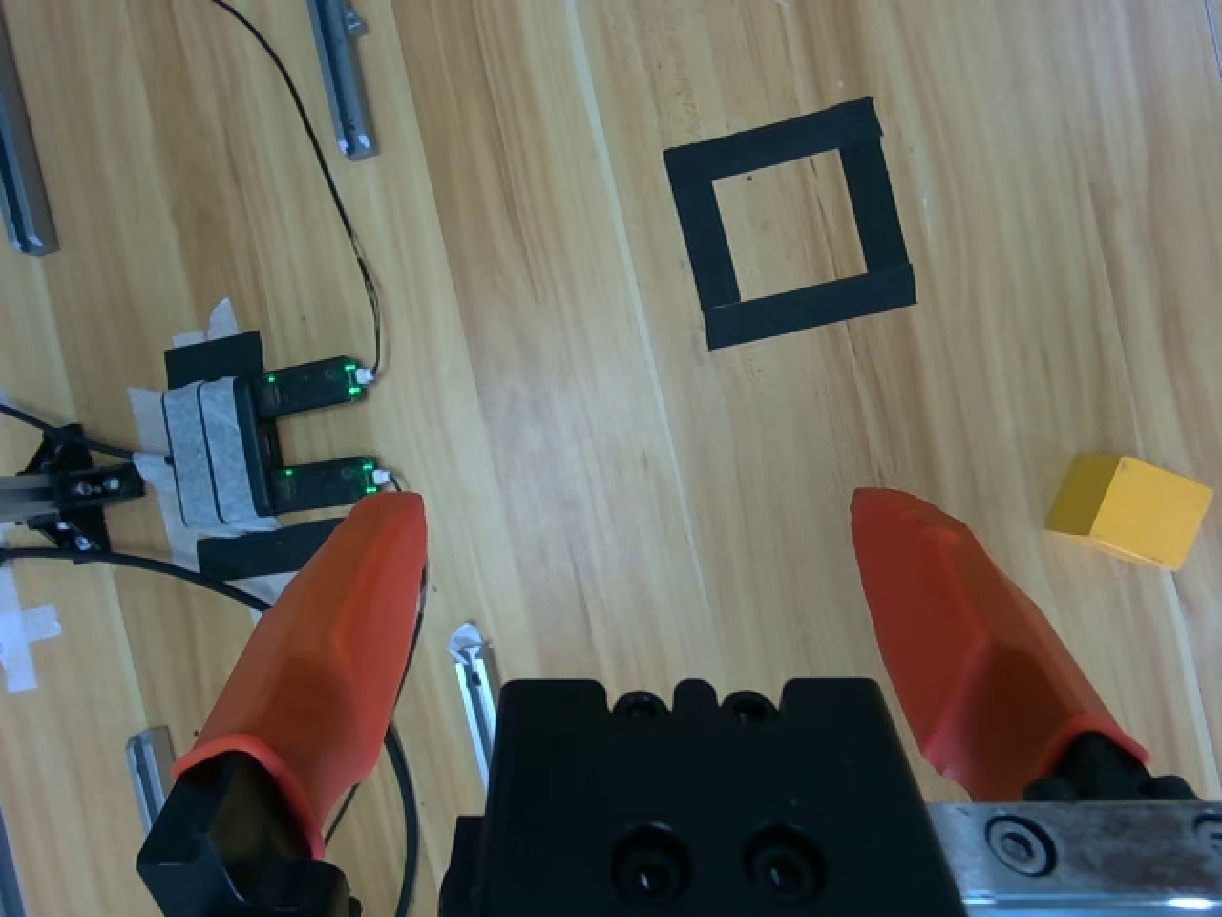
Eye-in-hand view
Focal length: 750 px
**Question:** Would nudging the camera rightward bring the black tape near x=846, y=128 closer to the middle of the view?
**Answer:** yes

**Question:** Which has less clearance from the photo's top edge, the black tape or the yellow cube near x=1121, y=505?
**Answer:** the black tape

**Question:** Counting the black tape and the yellow cube near x=1121, y=505, how many lie further right in the image than the yellow cube near x=1121, y=505: one or none?
**Answer:** none

**Question:** Suppose another picture is butted against this photo's right edge. Is the yellow cube near x=1121, y=505 nearer that shared border than the opposite edge?
**Answer:** yes

